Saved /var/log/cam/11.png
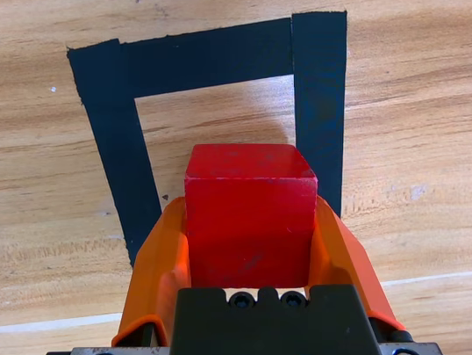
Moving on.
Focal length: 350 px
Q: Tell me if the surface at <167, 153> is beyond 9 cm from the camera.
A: Yes.
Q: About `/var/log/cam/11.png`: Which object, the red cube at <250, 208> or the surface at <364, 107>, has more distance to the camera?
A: The surface at <364, 107>.
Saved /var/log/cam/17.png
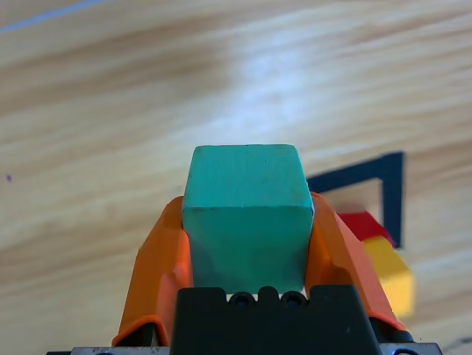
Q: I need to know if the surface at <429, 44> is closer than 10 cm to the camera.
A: No.
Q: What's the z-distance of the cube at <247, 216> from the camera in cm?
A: Roughly 11.0 cm from the viewpoint.
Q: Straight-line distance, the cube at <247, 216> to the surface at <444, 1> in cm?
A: Estimated: 21.3 cm.
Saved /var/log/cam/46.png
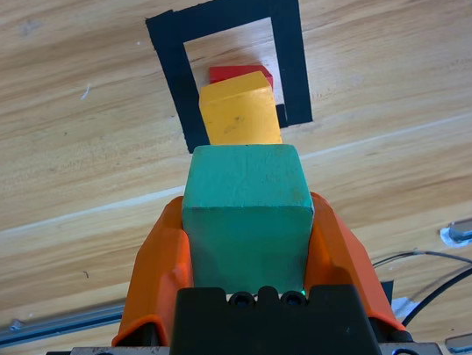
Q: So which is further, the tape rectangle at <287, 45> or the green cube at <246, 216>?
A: The tape rectangle is the more distant one.
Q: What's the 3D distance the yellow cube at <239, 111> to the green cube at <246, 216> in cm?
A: Roughly 9.2 cm.
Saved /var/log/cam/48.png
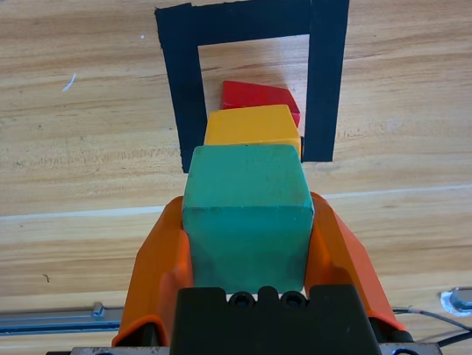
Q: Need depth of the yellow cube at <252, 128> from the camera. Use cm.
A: The yellow cube at <252, 128> sits about 15.2 cm away.
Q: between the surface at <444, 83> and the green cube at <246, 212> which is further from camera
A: I'd go with the surface at <444, 83>.
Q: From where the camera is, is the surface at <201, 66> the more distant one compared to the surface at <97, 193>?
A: No.
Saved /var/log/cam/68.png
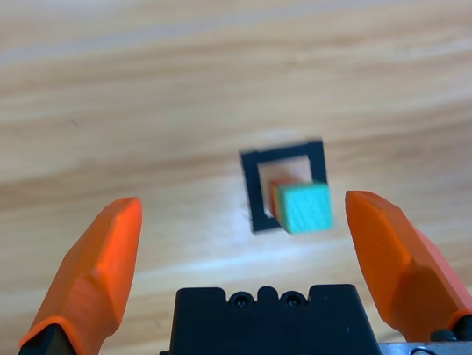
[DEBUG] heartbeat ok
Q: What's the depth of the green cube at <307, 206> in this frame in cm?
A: Looks like 31.0 cm.
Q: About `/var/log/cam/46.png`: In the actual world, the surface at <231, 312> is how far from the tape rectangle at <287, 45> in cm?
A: approx 21.9 cm
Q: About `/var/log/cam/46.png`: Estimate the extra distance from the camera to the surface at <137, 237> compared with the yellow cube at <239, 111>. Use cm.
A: By about 13.1 cm.
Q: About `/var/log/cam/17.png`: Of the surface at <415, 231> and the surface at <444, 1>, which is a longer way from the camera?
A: Probably the surface at <415, 231>.
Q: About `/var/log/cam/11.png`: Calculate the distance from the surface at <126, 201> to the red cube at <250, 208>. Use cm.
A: It comes to 6.8 cm.
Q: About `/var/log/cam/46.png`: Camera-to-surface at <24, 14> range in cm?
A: It's roughly 22.4 cm from the lens.
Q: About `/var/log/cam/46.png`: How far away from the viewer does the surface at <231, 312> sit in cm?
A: The depth is 7.2 cm.
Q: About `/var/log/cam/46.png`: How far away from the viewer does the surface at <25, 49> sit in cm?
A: It's roughly 23.4 cm from the lens.
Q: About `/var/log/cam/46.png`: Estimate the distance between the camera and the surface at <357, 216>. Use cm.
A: The camera is 32.8 cm from the surface at <357, 216>.
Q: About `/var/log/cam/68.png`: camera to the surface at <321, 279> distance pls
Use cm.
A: Estimated at 44.0 cm.
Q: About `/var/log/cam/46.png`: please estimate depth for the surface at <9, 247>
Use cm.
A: Roughly 31.0 cm from the viewpoint.
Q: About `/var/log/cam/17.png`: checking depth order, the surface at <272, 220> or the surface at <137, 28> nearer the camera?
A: Going with the surface at <272, 220>.
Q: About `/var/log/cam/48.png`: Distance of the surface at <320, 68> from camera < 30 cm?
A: Yes.
